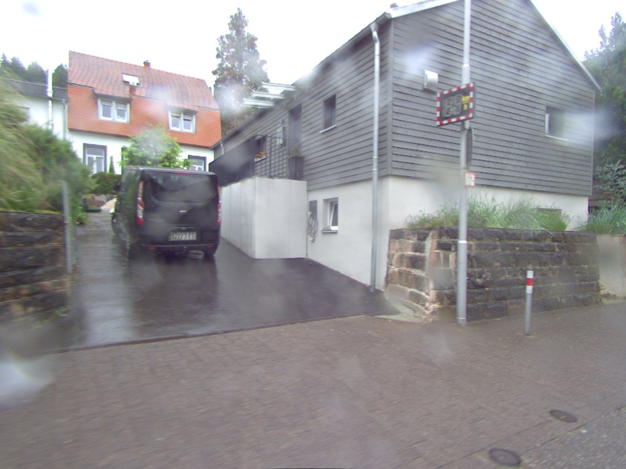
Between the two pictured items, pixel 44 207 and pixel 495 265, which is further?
pixel 495 265

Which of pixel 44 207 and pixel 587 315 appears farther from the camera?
pixel 587 315

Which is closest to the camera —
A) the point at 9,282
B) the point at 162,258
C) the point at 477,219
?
the point at 9,282

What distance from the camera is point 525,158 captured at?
919 centimetres

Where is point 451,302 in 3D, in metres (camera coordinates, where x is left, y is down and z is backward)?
(-2.12, 1.00, -5.90)

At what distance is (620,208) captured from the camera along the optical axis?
31.9ft

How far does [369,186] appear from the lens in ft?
25.4

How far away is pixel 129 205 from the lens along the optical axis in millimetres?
7755

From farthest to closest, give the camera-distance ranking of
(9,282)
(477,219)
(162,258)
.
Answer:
(162,258) > (477,219) > (9,282)

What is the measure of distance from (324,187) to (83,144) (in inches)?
943

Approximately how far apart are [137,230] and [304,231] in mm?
4060

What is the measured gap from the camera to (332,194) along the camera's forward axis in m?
8.98

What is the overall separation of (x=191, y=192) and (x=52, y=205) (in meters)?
2.87

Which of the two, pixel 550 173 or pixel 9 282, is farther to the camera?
pixel 550 173

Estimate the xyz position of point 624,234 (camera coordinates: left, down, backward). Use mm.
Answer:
(-7167, -2, -8905)

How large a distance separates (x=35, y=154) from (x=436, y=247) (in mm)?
6185

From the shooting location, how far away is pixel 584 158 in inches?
407

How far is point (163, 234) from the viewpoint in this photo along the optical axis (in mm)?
7996

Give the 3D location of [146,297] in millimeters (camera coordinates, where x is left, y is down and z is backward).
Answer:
(3372, 1233, -7804)

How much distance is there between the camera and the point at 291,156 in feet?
32.3

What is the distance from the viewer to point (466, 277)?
20.0ft

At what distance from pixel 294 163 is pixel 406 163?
3.43 meters

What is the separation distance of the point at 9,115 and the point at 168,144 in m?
16.3
